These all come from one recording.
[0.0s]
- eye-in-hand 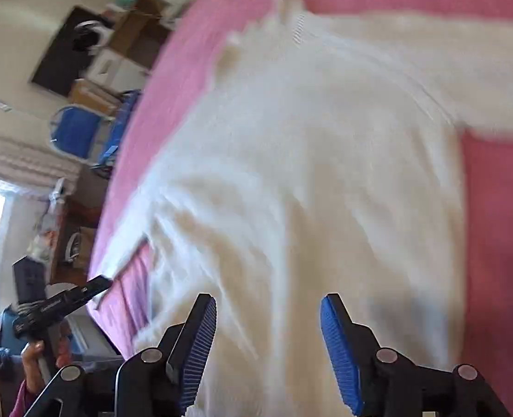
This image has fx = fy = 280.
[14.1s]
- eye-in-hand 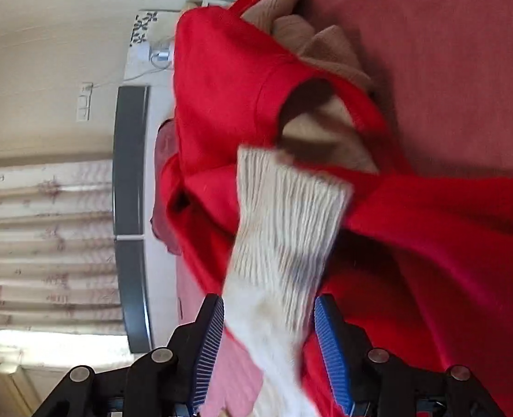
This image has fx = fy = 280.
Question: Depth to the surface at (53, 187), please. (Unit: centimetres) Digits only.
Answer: 138.8

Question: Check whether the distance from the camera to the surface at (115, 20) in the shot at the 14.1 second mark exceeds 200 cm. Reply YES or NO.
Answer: NO

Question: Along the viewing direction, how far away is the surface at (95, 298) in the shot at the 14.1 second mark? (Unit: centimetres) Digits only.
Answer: 164.0

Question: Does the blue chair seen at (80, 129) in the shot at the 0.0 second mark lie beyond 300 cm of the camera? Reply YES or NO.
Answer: NO

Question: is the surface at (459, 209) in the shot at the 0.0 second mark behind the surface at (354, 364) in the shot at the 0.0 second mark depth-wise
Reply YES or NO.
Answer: YES

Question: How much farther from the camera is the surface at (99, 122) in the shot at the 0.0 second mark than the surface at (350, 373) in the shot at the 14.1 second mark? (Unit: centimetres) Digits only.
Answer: 137.7

